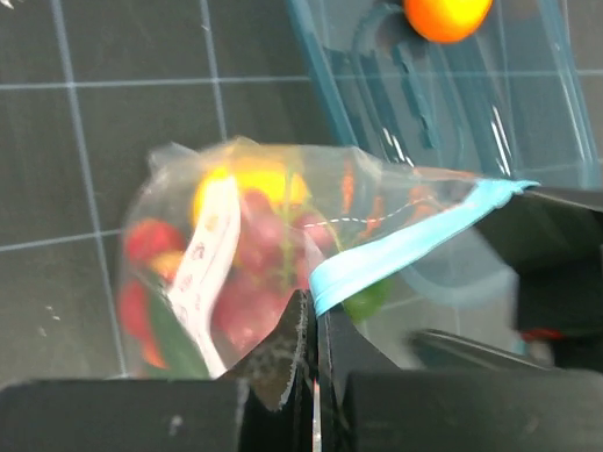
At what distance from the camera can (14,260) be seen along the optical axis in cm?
32.3

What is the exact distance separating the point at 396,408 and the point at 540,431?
0.033ft

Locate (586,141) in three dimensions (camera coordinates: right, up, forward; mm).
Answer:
(346, 104, 537)

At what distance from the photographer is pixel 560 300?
221 mm

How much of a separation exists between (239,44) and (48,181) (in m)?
0.182

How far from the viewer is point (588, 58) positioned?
538mm

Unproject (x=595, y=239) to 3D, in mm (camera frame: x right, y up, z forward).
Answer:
(144, -7, 214)

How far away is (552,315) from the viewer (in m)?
0.220

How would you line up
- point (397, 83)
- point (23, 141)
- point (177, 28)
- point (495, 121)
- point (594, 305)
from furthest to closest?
point (495, 121) > point (397, 83) > point (177, 28) > point (23, 141) > point (594, 305)

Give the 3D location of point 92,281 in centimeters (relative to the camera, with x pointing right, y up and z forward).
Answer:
(-15.3, -4.1, 34.0)

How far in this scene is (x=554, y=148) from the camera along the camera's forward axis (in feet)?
1.696

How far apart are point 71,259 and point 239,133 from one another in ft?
0.525

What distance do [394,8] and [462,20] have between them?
0.074m

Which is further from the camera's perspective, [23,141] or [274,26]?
[274,26]

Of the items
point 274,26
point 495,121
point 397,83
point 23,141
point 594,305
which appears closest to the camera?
point 594,305

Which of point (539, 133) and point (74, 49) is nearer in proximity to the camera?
point (74, 49)

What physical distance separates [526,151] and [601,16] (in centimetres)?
21.5

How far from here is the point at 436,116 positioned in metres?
0.454

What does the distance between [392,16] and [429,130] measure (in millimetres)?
113

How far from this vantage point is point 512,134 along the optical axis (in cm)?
49.3

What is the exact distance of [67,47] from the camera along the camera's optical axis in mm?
337

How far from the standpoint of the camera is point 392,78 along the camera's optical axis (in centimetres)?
43.5
